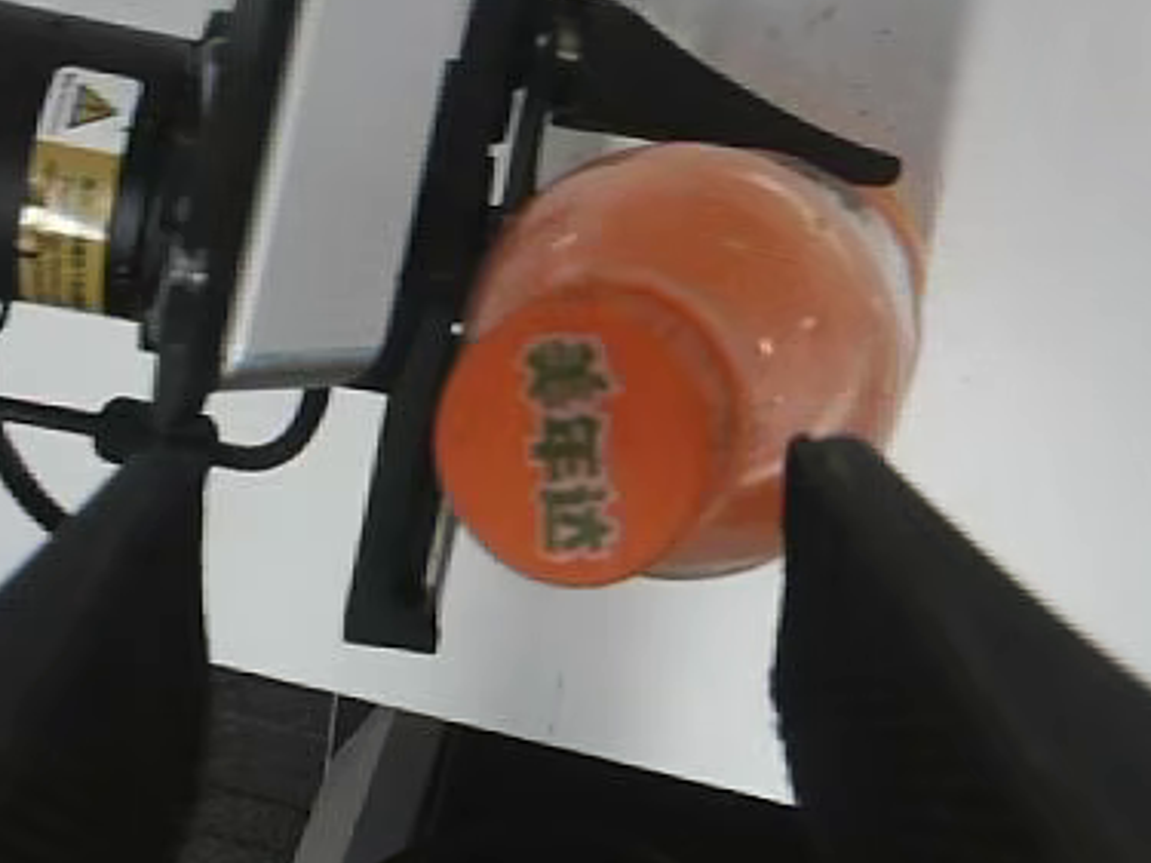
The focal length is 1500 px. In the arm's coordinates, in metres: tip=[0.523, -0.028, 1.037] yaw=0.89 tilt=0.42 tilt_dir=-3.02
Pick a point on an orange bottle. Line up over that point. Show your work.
Orange bottle: pixel (692, 308)
Where the gripper would land: (637, 389)
Gap right in the picture ≈ 0.004 m
Gap up in the picture ≈ 0.007 m
Picture right, in the arm's axes = (cos(yaw), sin(yaw)) = (cos(0.89), sin(0.89)) = (0.629, 0.777)
Picture up, in the arm's axes = (-sin(yaw), cos(yaw)) = (-0.777, 0.629)
Move = gap right * picture right + gap up * picture up = 0.004 * (0.629, 0.777) + 0.007 * (-0.777, 0.629) = (-0.003, 0.008) m
Goal = tip + move = (0.523, -0.028) + (-0.003, 0.008) = (0.520, -0.020) m
Length of the move = sqrt((-0.003)^2 + 0.008^2) = 0.009 m
Lined up before the move (within 0.02 m)? 0.009 < 0.02, so yes
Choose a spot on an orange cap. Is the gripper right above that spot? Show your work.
Orange cap: pixel (581, 419)
Where the gripper would land: (637, 389)
Gap right in the picture ≈ -0.006 m
Gap up in the picture ≈ -0.004 m
Picture right, in the arm's axes = (cos(yaw), sin(yaw)) = (cos(0.89), sin(0.89)) = (0.629, 0.777)
Picture up, in the arm's axes = (-sin(yaw), cos(yaw)) = (-0.777, 0.629)
Move = gap right * picture right + gap up * picture up = -0.006 * (0.629, 0.777) + (-0.004) * (-0.777, 0.629) = (-0.001, -0.007) m
Goal = tip + move = (0.523, -0.028) + (-0.001, -0.007) = (0.522, -0.035) m
Length of the move = sqrt((-0.001)^2 + (-0.007)^2) = 0.007 m
Lined up (within 0.02 m)? 0.007 < 0.02, so yes
